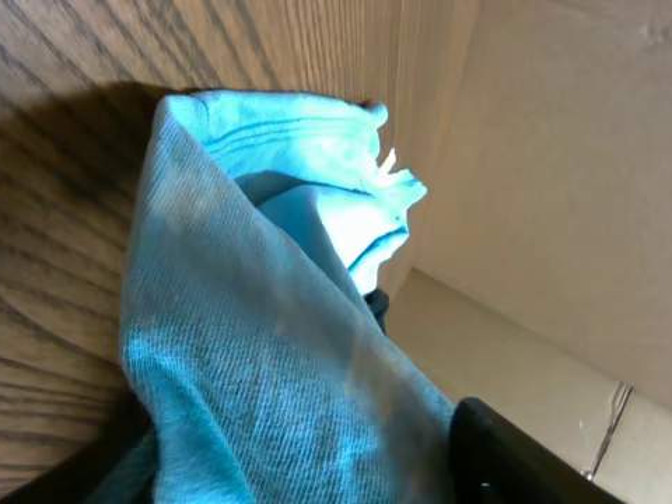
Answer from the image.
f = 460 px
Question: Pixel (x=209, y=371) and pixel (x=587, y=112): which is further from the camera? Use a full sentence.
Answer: Of pixel (x=209, y=371) and pixel (x=587, y=112), the more distant from the viewpoint is pixel (x=587, y=112).

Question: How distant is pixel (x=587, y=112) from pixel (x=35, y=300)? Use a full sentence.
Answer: Measured point to point, pixel (x=35, y=300) and pixel (x=587, y=112) are 44.6 centimeters apart.

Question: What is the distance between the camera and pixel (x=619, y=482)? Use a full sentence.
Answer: The depth of pixel (x=619, y=482) is 83.3 centimeters.

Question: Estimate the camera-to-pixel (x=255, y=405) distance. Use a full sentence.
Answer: Along the camera's viewing axis, pixel (x=255, y=405) is 7.8 centimeters out.

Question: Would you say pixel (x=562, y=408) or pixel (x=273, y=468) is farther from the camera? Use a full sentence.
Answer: Out of pixel (x=562, y=408) and pixel (x=273, y=468), the one further from the camera is pixel (x=562, y=408).

